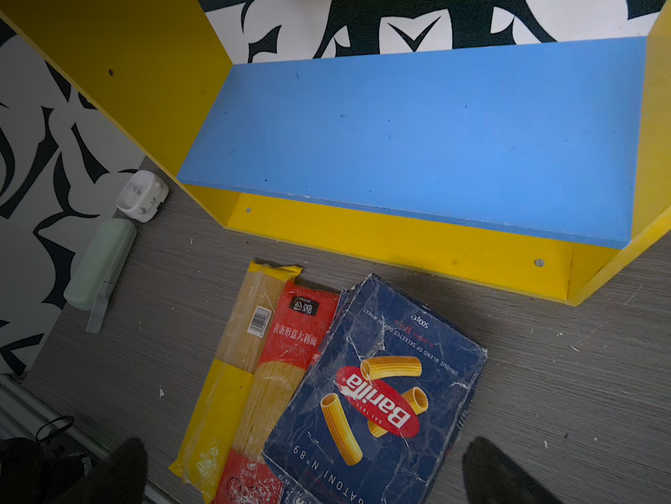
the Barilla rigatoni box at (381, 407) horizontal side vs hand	right
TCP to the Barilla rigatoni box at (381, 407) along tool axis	16.0 centimetres
